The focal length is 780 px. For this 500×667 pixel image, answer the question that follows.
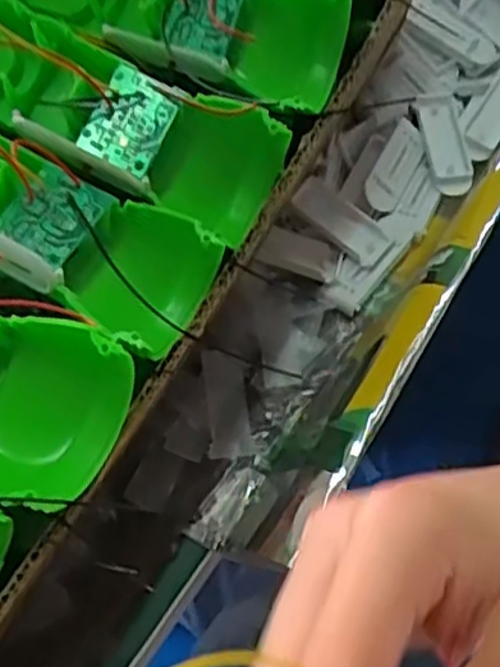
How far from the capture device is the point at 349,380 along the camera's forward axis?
1.112ft

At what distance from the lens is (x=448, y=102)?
409mm

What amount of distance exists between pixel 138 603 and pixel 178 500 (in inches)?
1.67

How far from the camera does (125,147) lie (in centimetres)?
27.5

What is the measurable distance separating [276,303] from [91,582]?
0.466 ft

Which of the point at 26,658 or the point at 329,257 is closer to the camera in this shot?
the point at 26,658

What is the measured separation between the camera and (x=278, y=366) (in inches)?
13.40

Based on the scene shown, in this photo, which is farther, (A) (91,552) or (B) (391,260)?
(B) (391,260)

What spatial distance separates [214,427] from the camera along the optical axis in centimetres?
32.8

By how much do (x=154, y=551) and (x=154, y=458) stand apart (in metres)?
0.037

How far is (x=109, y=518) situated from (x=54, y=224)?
120 mm

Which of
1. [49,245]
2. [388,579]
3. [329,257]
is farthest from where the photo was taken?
[329,257]

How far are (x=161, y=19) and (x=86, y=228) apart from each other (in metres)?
0.103

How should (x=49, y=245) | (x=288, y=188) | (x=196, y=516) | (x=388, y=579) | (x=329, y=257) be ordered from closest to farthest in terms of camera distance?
1. (x=388, y=579)
2. (x=49, y=245)
3. (x=288, y=188)
4. (x=196, y=516)
5. (x=329, y=257)

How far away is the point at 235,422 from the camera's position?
33.0 centimetres

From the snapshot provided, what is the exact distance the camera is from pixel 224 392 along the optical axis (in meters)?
0.335

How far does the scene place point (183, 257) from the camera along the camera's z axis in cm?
26.8

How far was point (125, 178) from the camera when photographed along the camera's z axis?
10.62 inches

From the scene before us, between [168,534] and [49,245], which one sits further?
[168,534]

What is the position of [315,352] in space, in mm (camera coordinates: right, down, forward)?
(29, 8, 346)

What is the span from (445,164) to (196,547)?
223 millimetres

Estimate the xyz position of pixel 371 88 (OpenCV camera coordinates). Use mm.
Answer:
(62, -125, 402)

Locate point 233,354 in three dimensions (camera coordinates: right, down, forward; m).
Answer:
(-0.007, 0.009, 0.345)
